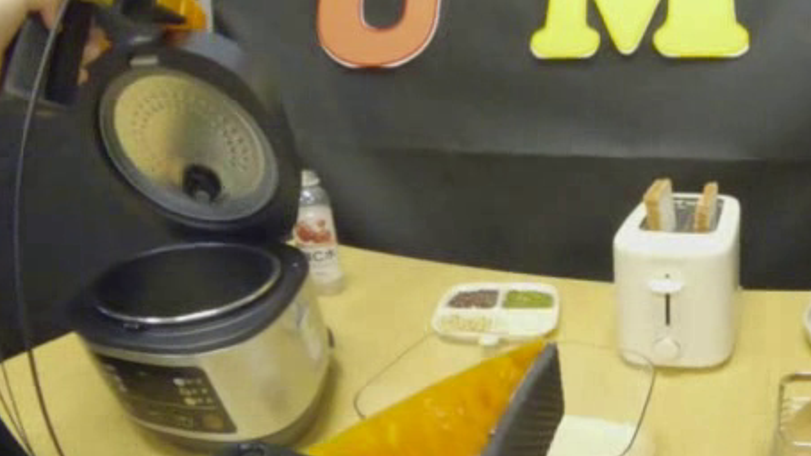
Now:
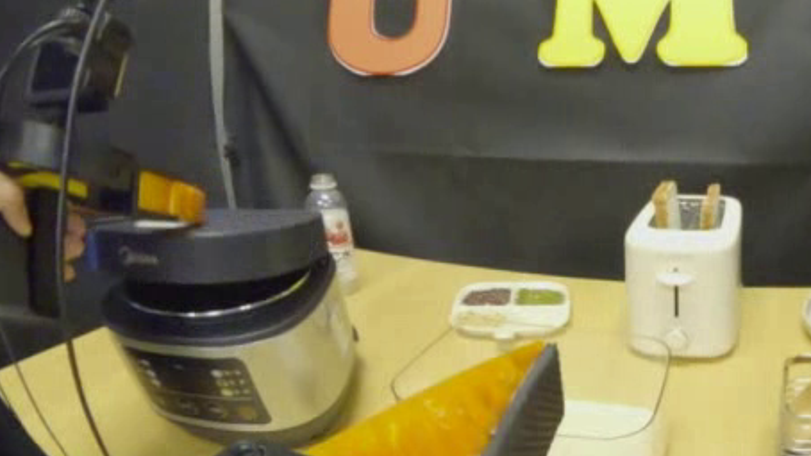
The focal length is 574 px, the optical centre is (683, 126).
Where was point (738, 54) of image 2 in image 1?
[739, 45]
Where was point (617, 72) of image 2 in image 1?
[612, 64]
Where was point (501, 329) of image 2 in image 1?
[486, 335]
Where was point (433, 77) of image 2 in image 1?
[422, 69]
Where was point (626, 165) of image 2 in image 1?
[622, 161]
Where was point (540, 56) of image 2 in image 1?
[532, 47]
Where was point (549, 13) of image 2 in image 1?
[542, 2]
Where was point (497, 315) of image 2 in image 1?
[483, 319]
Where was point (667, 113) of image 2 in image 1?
[665, 107]
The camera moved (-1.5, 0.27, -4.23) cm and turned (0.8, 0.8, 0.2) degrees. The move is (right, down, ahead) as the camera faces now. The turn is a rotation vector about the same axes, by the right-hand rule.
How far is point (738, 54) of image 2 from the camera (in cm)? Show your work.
Same point in image 1: (739, 45)
Lens distortion: too large to triangulate
Depth ≈ 91.9 cm
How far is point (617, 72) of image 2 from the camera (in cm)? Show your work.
Same point in image 1: (612, 64)
Lens distortion: too large to triangulate
Depth ≈ 93.3 cm
